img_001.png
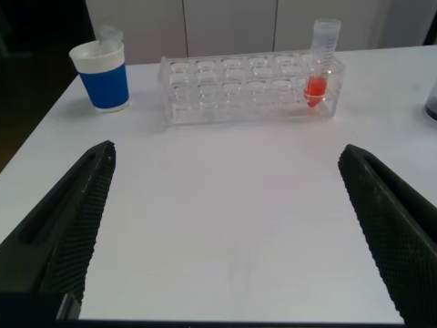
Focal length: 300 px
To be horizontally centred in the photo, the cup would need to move right.
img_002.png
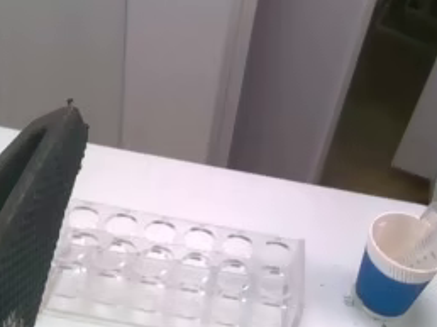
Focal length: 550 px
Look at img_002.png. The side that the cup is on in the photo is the right.
